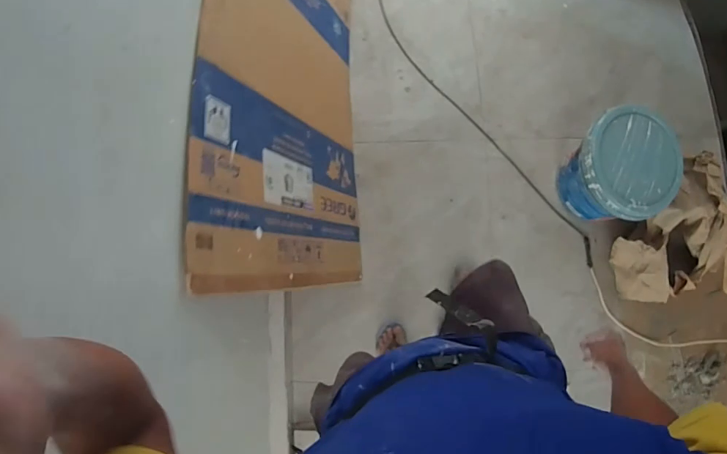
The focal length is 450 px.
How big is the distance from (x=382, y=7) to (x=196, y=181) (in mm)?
1142

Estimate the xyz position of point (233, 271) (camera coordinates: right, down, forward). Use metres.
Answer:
(-0.237, 0.085, 0.802)

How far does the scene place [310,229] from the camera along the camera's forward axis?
43.86 inches

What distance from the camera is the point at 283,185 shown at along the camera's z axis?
39.29 inches

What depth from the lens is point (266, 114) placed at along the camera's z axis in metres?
0.94

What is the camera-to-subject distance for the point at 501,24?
1477 mm

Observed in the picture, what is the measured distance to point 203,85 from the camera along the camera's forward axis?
73.8 centimetres

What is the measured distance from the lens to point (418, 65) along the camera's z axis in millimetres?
1464

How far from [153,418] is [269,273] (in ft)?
2.02

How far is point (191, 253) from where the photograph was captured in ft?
2.26

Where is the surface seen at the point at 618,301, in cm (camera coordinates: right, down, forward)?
(87.1, 28.1, 136.1)

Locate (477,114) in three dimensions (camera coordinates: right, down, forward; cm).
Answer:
(38.8, -37.5, 146.5)

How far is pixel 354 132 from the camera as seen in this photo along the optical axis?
1452mm

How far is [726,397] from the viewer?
47.82 inches

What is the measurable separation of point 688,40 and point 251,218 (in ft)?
5.97

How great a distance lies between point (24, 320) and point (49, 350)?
295mm
